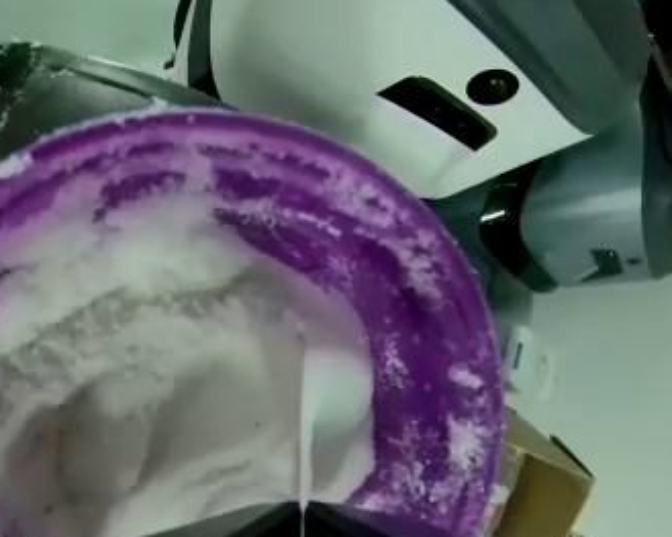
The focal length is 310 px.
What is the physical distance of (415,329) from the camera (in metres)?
0.105

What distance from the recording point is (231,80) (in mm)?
350

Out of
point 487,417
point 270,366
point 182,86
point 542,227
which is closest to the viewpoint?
point 487,417

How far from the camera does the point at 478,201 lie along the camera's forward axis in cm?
74.3

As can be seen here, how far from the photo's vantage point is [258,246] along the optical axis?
0.105 metres

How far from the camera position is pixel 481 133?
1.212 feet

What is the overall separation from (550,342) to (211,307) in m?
1.109

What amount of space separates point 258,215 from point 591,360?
1090mm

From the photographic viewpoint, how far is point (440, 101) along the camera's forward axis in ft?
1.066

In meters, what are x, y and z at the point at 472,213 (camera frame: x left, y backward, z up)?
(-0.345, -0.775, 0.148)

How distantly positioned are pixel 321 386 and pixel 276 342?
29 mm

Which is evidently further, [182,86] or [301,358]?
[182,86]

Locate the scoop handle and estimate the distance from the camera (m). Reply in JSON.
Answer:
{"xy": [301, 427], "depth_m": 0.122}

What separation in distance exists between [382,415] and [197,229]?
0.356 feet

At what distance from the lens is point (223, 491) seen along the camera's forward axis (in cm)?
9.8

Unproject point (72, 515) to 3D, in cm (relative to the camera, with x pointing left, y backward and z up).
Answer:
(9.4, -6.1, -8.1)

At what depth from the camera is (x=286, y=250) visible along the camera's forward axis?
0.111 meters

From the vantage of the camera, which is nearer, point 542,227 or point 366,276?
point 366,276
